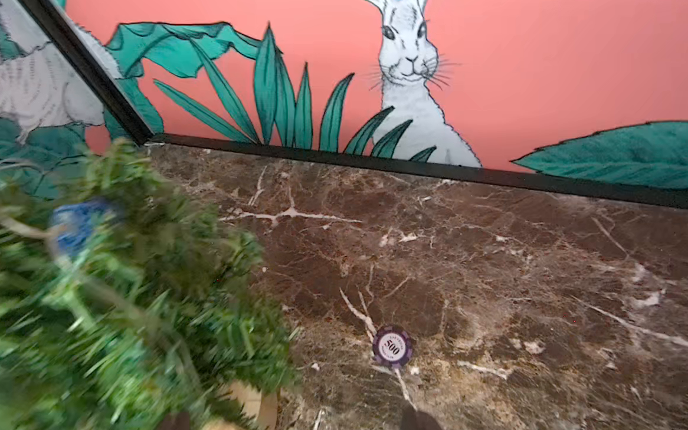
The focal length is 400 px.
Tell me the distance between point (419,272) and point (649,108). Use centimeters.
26.0 cm
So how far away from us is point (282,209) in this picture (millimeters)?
549 mm
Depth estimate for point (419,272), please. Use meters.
0.461 m
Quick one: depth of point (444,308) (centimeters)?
43.5 cm
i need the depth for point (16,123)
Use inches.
21.4 in
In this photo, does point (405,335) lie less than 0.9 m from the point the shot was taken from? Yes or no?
Yes
